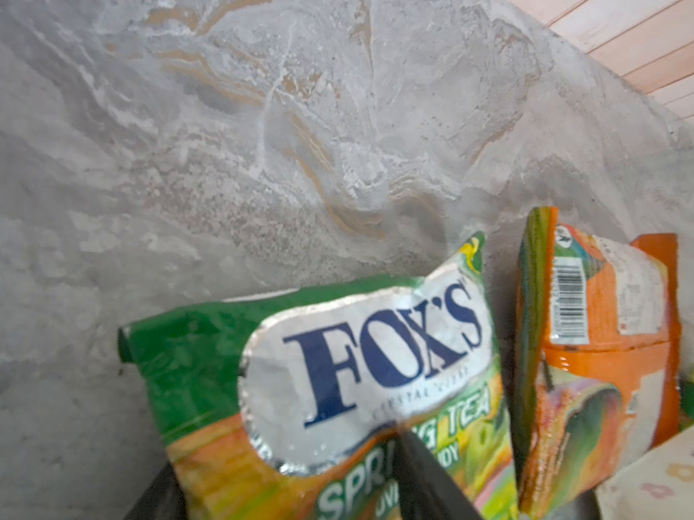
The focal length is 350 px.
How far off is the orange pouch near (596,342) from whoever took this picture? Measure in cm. 17.3 cm
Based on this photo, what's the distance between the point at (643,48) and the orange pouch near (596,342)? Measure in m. 0.245 m
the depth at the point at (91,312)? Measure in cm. 8.0 cm
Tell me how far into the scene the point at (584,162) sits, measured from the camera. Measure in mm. 264 mm
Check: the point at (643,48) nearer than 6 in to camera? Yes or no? no
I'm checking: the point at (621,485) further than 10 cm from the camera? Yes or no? yes
